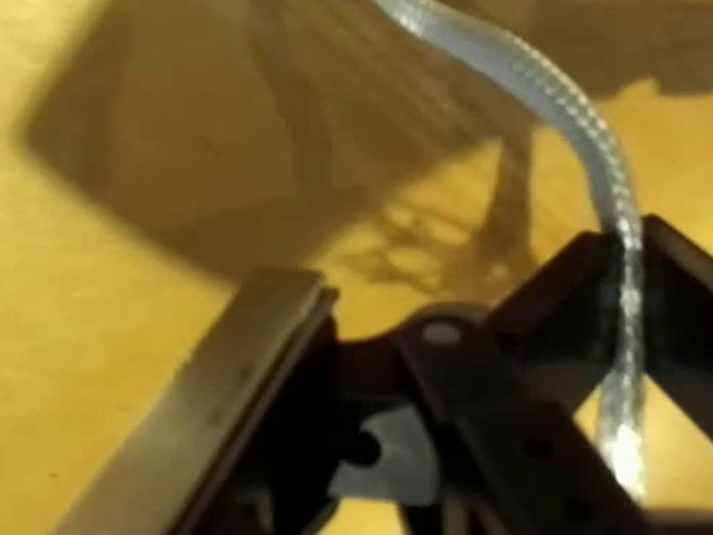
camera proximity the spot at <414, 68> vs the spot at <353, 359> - The spot at <353, 359>.
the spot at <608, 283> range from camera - 0.155 m.
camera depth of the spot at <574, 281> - 0.144 m.
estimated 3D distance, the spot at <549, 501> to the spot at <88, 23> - 0.159 m.
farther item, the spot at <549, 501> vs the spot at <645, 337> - The spot at <645, 337>.
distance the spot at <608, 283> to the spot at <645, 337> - 0.014 m.
